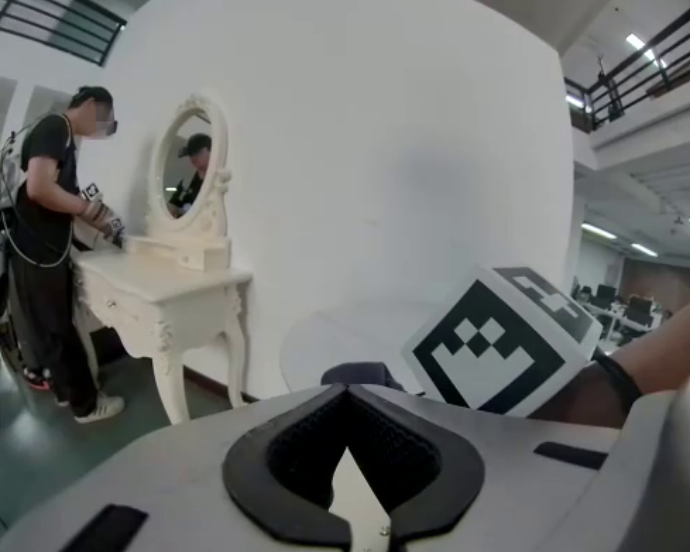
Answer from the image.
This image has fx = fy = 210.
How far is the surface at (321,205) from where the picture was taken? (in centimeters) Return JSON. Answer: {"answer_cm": 74.3}
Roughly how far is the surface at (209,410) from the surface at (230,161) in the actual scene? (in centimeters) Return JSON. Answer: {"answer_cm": 118.3}
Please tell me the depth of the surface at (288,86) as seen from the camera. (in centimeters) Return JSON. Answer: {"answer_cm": 69.7}
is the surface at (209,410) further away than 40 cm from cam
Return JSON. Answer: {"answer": true}
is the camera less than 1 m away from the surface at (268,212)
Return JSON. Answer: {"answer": true}
